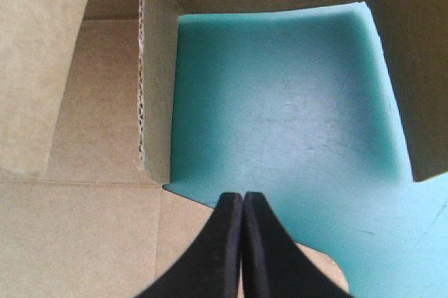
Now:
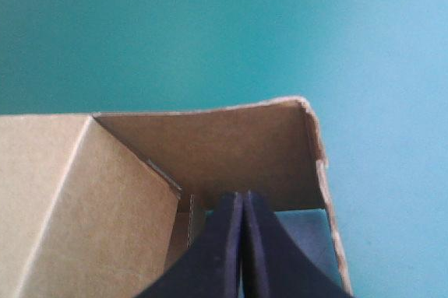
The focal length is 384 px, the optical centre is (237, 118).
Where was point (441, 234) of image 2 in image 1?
out of view
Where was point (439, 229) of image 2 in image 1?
out of view
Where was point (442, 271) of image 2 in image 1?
out of view
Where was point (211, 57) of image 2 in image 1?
out of view
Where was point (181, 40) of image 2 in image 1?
out of view
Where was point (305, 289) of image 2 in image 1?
on the gripper
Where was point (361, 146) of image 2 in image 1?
out of view
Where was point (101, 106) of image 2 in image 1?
out of view
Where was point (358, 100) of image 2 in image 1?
out of view
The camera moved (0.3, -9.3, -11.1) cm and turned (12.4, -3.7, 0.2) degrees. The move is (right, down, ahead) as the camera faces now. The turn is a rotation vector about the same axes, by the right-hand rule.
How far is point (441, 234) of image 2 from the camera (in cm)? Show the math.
In image 1: out of view, so can't triangulate
Depth by eye ≈ 30.2 cm
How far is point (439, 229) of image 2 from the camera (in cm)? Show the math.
In image 1: out of view, so can't triangulate
Depth by eye ≈ 30.4 cm
